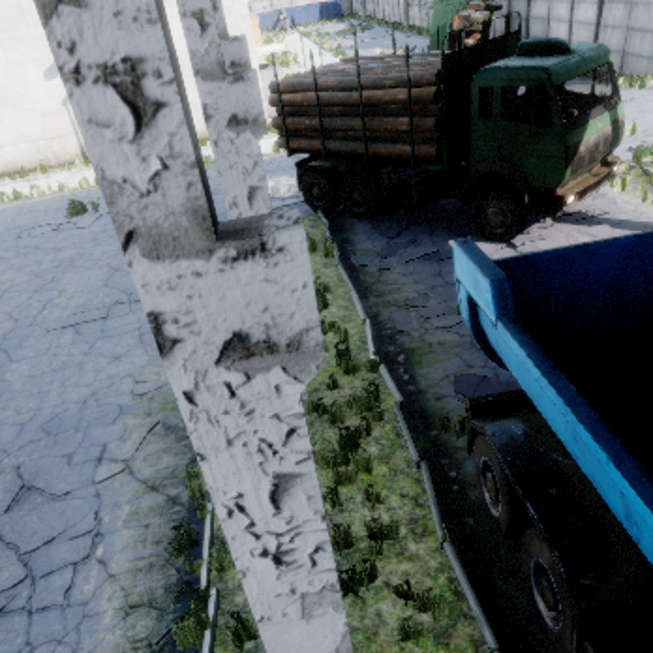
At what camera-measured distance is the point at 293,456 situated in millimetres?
3182

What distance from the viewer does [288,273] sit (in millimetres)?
2723

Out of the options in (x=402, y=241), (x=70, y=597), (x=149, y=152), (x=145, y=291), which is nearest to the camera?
(x=149, y=152)

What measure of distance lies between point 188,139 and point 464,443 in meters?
7.08

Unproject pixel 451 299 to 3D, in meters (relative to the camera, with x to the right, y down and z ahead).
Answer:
(2.60, -0.49, 12.71)

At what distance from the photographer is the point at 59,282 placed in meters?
16.9

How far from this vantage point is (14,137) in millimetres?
29884

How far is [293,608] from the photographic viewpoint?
3.75 m

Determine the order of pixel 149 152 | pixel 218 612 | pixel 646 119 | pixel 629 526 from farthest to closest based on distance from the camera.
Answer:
pixel 646 119 > pixel 218 612 > pixel 629 526 > pixel 149 152

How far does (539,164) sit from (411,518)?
901cm

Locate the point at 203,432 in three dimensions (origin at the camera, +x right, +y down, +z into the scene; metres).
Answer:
(-0.63, 0.55, 3.04)

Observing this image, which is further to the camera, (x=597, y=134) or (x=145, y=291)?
(x=597, y=134)

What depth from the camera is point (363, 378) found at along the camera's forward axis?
10.5 metres

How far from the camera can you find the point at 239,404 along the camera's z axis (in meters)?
2.99

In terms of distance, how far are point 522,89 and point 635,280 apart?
26.9 m

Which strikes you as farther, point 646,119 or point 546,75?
point 646,119

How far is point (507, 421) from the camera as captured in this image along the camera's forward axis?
6.69m

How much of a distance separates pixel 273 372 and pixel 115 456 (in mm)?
7523

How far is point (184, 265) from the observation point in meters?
2.65

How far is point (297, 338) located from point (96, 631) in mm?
5664

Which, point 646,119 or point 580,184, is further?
point 646,119

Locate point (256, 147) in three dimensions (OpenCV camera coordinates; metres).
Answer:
(-0.91, -2.26, 8.36)

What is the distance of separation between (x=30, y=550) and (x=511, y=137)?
1206 cm
